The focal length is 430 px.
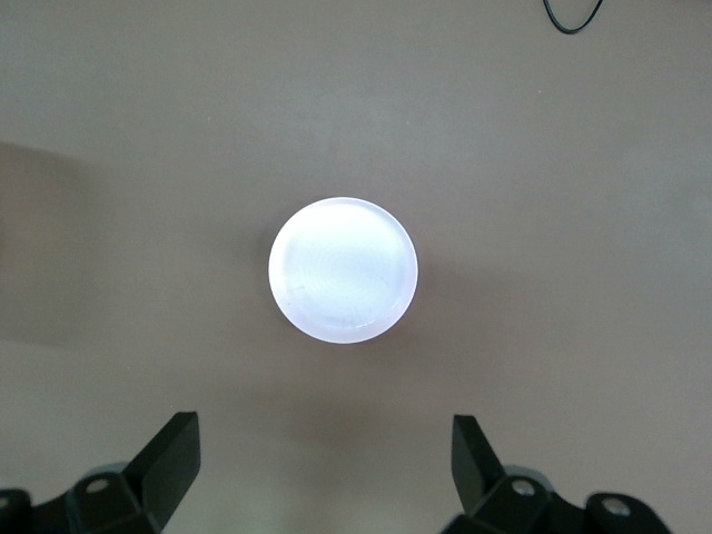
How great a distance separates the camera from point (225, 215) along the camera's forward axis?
543 millimetres

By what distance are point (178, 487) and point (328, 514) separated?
1.866 feet

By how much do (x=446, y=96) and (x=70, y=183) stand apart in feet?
1.572

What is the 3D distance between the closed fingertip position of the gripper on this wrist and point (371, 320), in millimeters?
399

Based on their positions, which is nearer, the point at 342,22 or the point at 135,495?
the point at 135,495

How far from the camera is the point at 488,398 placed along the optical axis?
0.584m

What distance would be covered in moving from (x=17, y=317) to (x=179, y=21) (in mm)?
441

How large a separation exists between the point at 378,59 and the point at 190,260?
0.341m

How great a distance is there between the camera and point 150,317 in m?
0.571

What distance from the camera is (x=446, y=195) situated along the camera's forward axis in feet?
1.750

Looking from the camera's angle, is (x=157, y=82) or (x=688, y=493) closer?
(x=157, y=82)

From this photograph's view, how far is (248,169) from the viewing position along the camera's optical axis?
532mm

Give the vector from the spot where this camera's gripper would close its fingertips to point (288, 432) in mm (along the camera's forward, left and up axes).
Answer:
(435, 87, -168)

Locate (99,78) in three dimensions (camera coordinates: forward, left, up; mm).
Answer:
(514, 313, 230)

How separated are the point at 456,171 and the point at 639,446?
1.509 ft

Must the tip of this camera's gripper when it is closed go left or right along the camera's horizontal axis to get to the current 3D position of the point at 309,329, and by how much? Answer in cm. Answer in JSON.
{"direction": "left", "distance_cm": 5.2}

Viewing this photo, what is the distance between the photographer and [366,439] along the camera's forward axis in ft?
1.966

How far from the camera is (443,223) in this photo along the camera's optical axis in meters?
0.540

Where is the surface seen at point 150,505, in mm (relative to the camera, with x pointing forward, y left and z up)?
(116, 57, -64)

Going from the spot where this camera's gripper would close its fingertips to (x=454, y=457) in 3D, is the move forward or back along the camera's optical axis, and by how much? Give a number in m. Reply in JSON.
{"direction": "back", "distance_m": 0.020}

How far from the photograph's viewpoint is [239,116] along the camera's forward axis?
52.0cm

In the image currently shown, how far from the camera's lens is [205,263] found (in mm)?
555

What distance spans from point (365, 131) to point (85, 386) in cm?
51.3

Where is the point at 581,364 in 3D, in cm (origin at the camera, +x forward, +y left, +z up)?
(57.2, -29.8, -12.8)

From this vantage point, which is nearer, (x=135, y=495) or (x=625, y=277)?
(x=135, y=495)

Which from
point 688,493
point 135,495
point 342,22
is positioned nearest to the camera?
point 135,495

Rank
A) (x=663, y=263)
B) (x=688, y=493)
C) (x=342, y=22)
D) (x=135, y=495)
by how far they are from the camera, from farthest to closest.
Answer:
1. (x=688, y=493)
2. (x=663, y=263)
3. (x=342, y=22)
4. (x=135, y=495)
